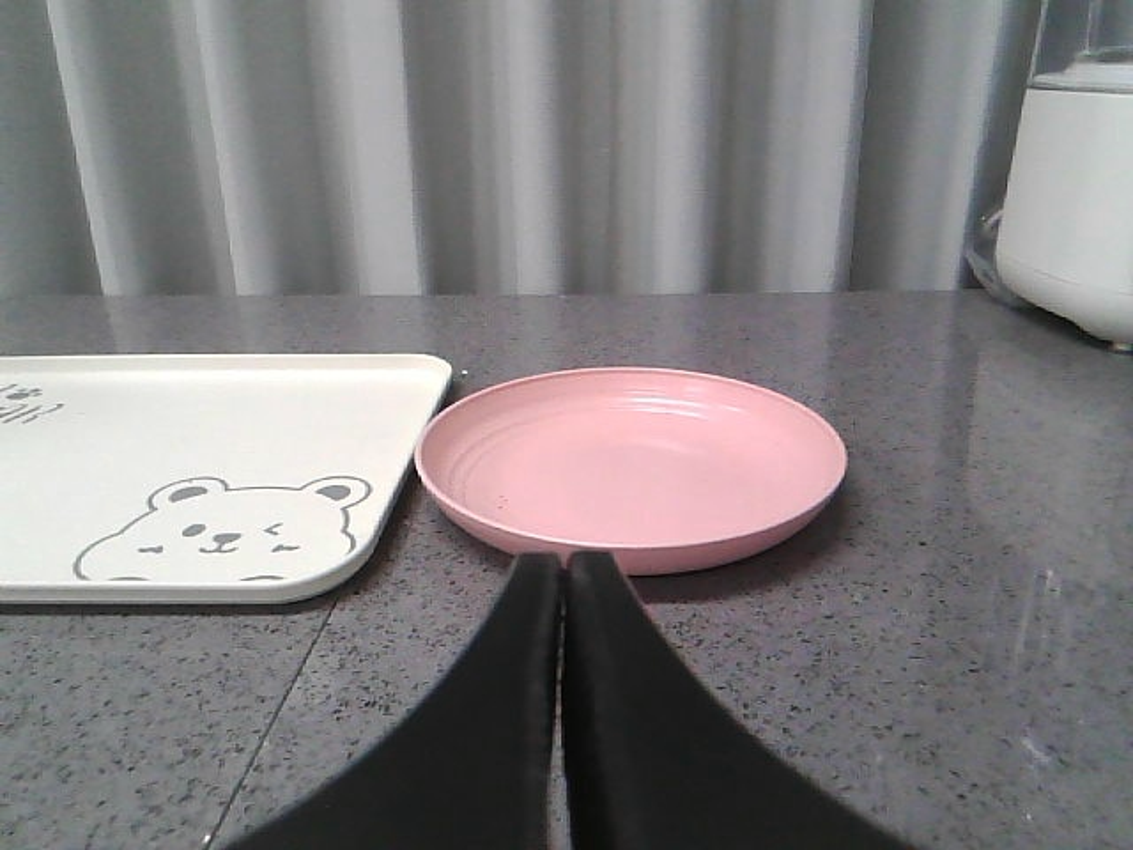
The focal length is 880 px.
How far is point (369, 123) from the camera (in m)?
0.739
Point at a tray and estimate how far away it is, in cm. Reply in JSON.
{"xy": [183, 477], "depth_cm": 43.4}
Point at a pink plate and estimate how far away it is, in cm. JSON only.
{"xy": [675, 470], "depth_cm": 42.6}
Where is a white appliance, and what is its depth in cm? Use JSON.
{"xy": [1064, 248], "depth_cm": 59.3}
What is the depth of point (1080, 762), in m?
0.258
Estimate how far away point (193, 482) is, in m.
0.430
